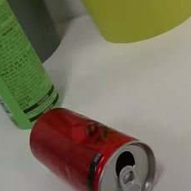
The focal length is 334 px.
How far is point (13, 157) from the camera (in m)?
0.346
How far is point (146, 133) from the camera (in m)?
0.300
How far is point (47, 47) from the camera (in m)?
0.539
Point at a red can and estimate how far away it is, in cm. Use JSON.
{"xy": [91, 157], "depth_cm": 22.5}
